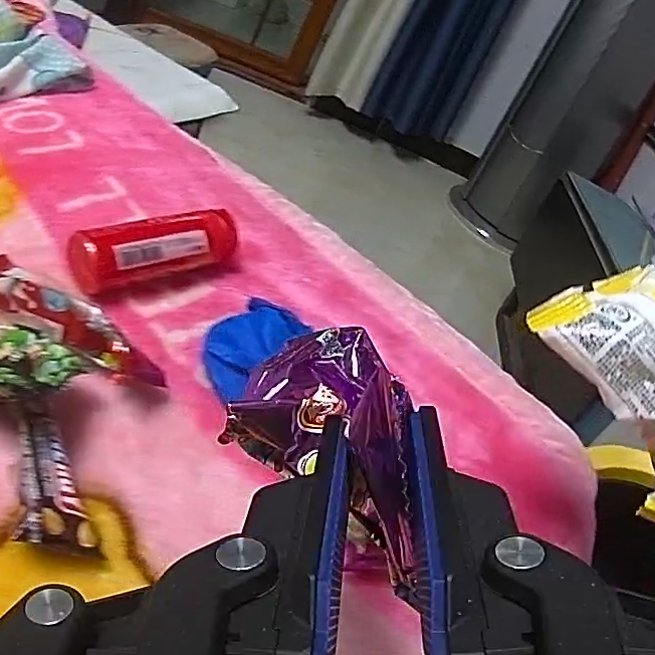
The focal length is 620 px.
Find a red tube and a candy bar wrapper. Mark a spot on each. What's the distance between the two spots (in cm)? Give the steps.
Red tube: at (119, 255), depth ≈ 28.2 cm
Candy bar wrapper: at (73, 318), depth ≈ 24.6 cm
Offset across the image ≈ 3.0 cm
Depth offset = 28.2 - 24.6 = 3.6 cm
Distance = sqrt(offset across the image^2 + depth offset^2) = sqrt(3.0^2 + 3.6^2) = 4.7 cm
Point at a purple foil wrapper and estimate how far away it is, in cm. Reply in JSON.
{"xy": [331, 373], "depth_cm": 13.8}
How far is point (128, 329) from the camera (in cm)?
28.1
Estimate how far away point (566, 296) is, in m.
0.226
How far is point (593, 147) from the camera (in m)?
1.920
